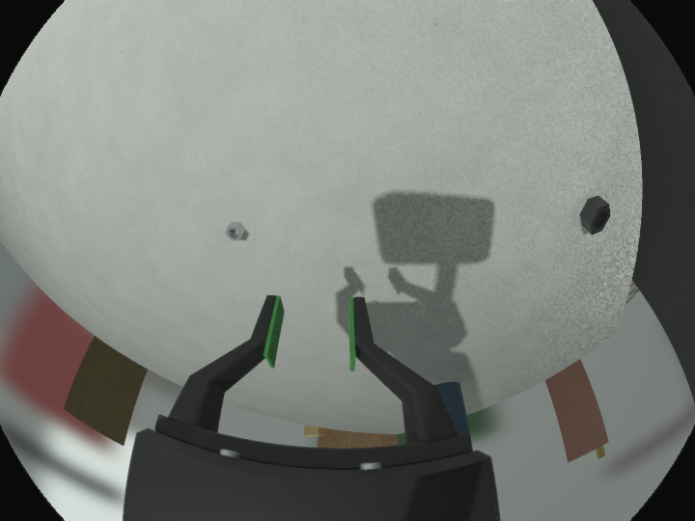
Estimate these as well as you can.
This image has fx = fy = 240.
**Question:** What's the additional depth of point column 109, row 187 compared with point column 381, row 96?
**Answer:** 22 mm

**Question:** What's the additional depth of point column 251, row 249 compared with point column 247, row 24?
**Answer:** 104 mm

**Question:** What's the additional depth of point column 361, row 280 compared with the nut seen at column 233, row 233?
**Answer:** 35 mm

